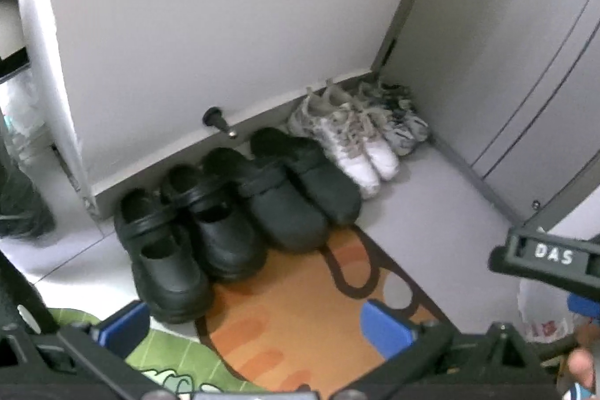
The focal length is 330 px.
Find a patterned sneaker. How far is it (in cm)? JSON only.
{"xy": [315, 118], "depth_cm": 68.6}
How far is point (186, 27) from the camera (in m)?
0.39
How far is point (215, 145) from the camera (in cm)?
64.7
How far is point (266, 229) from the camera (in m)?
0.56
